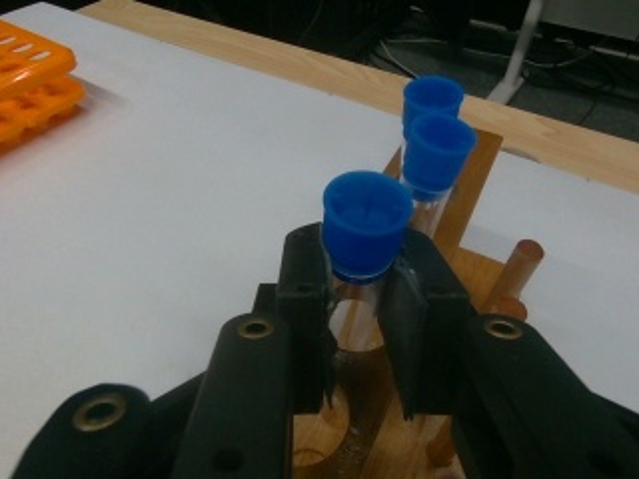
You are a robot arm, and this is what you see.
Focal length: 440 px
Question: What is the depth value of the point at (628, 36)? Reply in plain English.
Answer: It's about 1320 millimeters away.

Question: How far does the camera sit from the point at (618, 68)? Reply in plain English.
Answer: Around 1683 millimeters.

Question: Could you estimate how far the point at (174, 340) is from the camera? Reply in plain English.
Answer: Looks like 208 millimeters.

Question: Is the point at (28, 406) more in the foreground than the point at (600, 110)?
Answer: yep

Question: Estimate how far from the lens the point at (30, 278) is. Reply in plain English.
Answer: Around 232 millimeters.

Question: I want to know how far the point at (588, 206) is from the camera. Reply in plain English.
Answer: It's roughly 273 millimeters from the lens.

